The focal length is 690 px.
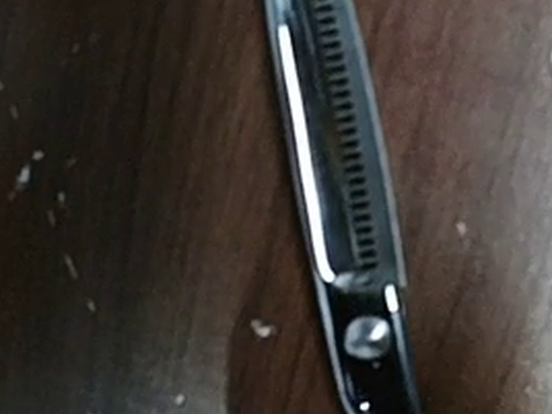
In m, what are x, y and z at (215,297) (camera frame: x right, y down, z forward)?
(-0.010, 0.015, 0.115)

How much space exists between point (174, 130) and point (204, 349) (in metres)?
0.037

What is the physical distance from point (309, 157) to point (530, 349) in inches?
1.87

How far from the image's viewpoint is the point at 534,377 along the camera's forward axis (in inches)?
4.19

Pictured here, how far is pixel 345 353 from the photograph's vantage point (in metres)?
0.104

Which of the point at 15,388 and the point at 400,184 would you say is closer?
the point at 400,184

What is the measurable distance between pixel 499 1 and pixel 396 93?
0.071 ft

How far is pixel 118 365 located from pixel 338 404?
0.040 m

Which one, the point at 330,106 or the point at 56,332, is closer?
the point at 330,106

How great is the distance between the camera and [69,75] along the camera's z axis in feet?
0.375

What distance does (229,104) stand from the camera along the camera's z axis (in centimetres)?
10.9

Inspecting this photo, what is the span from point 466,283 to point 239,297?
0.037 metres

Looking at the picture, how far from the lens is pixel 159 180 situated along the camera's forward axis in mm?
114

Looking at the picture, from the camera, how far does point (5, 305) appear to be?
0.124m

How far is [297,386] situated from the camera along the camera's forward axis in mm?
115

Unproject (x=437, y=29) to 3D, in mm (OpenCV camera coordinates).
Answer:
(24, -27, 101)

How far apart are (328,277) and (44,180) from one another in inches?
2.10

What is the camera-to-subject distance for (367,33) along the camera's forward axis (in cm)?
10.3

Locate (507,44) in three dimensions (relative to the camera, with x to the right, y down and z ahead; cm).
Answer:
(3.5, -2.5, 9.9)

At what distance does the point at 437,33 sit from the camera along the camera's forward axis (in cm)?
10.1

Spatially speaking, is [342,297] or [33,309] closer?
[342,297]
